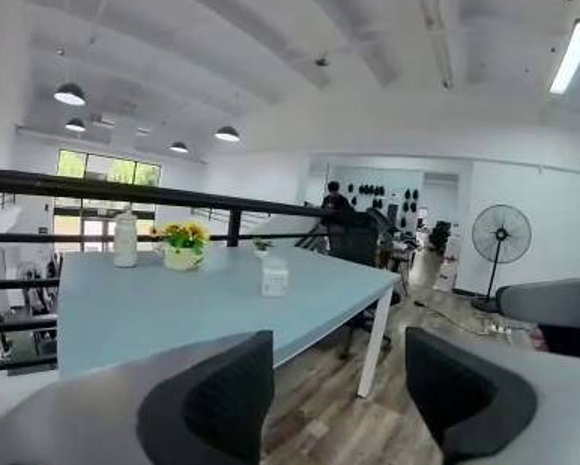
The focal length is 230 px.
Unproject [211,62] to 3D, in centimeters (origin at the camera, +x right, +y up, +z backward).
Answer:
(-164.3, 316.9, -374.1)

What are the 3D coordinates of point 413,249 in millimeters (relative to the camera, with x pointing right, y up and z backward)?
(1310, -189, -2177)

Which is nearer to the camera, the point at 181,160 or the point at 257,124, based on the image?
the point at 257,124

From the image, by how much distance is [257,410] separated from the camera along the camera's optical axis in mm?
77

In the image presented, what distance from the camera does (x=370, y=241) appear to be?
2066 mm

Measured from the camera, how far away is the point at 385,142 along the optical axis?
3500 mm

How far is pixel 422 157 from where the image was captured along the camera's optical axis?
10.373 feet

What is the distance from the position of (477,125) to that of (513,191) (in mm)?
1178

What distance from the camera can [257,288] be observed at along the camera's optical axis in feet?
2.356

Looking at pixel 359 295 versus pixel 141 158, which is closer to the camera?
pixel 359 295

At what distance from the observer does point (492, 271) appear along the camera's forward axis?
2.486m

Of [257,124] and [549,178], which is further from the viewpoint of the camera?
[257,124]

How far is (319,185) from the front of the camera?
5502mm

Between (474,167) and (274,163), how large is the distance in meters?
4.064

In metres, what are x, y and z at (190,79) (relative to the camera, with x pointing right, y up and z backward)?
(-2.233, 3.146, -4.207)

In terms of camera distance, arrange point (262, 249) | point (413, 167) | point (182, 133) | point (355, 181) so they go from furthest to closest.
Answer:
point (182, 133)
point (355, 181)
point (413, 167)
point (262, 249)

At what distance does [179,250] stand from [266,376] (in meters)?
0.739

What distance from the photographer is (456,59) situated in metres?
2.189

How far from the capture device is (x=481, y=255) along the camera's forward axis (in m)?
2.374

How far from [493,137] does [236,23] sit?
4241mm

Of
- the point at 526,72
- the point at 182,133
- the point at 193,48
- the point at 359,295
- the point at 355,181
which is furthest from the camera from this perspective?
the point at 182,133

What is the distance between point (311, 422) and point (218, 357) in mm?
1252

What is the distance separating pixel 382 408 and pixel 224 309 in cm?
109.4
